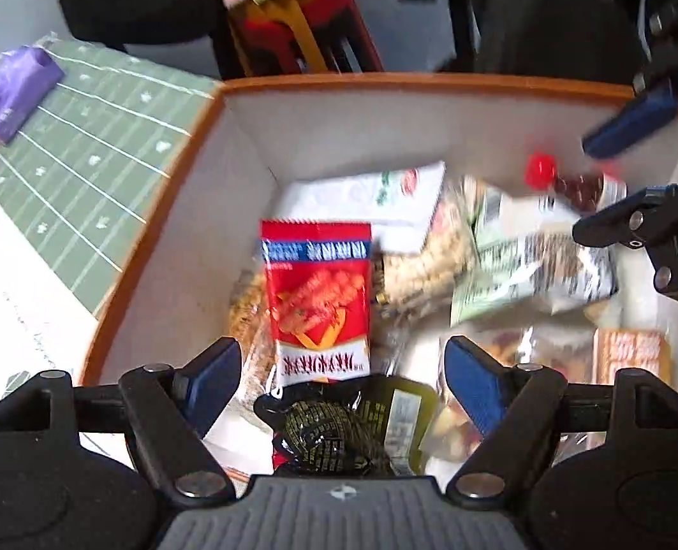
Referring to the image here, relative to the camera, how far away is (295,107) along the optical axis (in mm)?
286

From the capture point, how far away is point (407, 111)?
26.2 centimetres

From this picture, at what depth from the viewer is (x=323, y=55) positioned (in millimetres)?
1017

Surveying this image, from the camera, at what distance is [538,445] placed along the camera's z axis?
73 millimetres

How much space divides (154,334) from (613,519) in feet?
0.835

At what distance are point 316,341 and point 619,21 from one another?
54.5 centimetres

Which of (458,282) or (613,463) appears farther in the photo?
(458,282)

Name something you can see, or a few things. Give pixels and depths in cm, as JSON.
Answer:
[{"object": "dark green packet", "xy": [347, 426], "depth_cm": 22.6}, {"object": "red snack packet", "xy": [318, 299], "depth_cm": 25.6}, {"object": "orange-rimmed box", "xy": [213, 114], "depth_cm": 28.4}, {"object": "counter", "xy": [98, 139], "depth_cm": 49.7}]

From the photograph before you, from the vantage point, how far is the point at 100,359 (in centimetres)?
22.3

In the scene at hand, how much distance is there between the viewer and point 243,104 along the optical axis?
294 mm

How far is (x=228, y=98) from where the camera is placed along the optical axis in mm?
291

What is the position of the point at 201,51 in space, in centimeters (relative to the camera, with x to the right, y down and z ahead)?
(-23.9, -38.1, 73.5)

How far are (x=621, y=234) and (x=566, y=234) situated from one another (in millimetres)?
84

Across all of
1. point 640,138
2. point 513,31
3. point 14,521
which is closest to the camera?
point 14,521

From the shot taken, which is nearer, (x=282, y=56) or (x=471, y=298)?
(x=471, y=298)

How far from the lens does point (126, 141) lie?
18.75 inches

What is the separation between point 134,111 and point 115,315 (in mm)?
360

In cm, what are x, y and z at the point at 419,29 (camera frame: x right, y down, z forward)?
(27.8, -84.0, 147.1)
